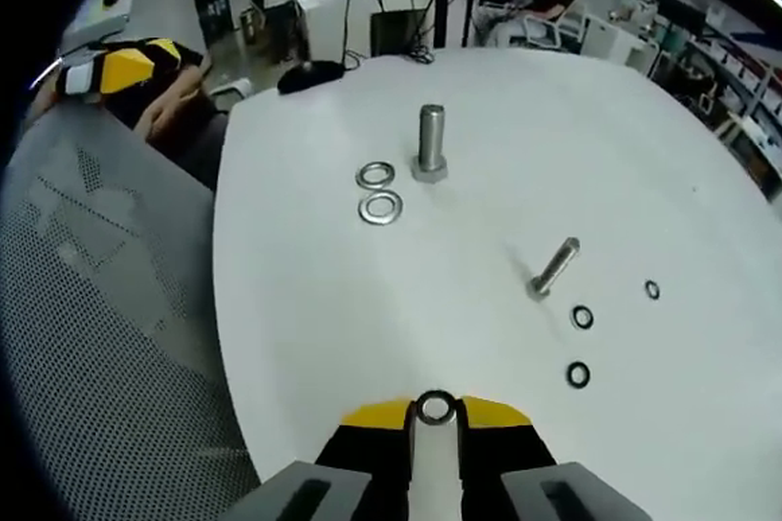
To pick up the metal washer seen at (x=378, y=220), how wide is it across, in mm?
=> Around 36 millimetres, I'd say.
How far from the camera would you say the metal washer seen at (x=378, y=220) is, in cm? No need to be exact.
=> It's roughly 22 centimetres from the lens.
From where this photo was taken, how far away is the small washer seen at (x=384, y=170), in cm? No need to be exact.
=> 25 centimetres or so.
